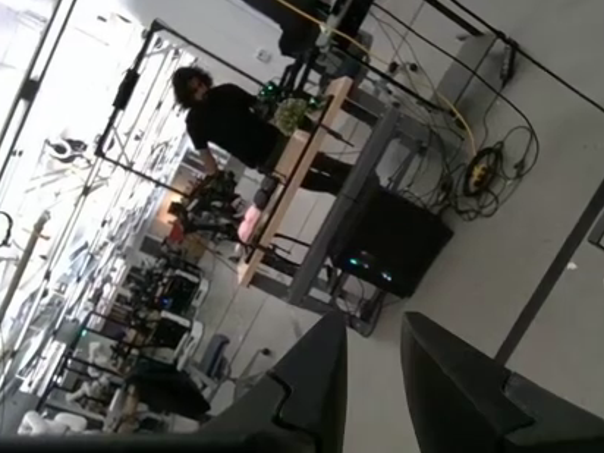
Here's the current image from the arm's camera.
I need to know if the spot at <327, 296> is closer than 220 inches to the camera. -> Yep
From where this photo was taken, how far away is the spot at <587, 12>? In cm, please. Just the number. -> 231.0
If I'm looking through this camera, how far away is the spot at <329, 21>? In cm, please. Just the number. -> 258.1
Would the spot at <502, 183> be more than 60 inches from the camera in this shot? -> Yep
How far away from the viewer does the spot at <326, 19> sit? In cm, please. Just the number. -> 260.9
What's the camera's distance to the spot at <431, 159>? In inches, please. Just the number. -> 117.1
